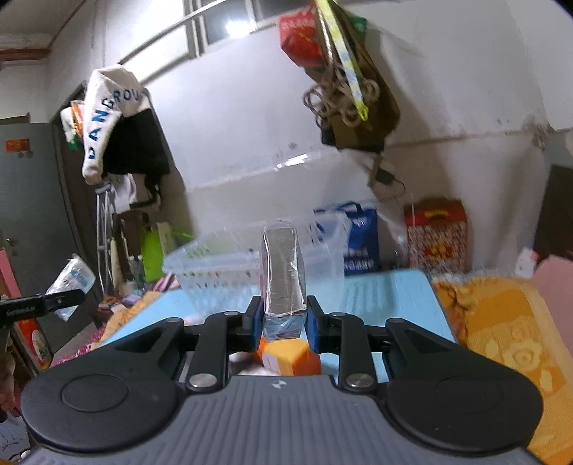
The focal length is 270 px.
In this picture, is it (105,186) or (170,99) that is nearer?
(170,99)

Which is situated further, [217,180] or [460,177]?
[217,180]

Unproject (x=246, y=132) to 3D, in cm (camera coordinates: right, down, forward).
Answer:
(-16.3, -46.7, 108.8)

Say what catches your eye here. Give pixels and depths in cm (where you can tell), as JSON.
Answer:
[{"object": "red gift box", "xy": [437, 236], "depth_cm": 91.4}, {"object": "orange box", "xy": [292, 358], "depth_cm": 23.8}, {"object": "orange towel", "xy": [509, 340]}]

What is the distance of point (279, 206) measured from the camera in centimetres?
114.5

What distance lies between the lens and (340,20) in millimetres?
625

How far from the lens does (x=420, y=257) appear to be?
3.159ft

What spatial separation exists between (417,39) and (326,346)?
1.160 m

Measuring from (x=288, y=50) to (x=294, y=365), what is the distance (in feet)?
3.104

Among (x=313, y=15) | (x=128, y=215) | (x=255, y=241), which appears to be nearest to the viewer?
(x=255, y=241)

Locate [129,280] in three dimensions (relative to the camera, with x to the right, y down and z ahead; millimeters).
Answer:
(-944, 249, 1422)

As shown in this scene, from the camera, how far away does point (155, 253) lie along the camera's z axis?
118.8 centimetres

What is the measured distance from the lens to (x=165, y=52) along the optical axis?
1065 mm

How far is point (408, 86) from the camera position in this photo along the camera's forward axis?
0.817 meters

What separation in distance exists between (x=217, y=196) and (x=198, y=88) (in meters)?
0.550

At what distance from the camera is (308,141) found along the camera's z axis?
1021 mm

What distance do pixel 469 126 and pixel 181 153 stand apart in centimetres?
131.1

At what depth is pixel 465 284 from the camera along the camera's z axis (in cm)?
73.6
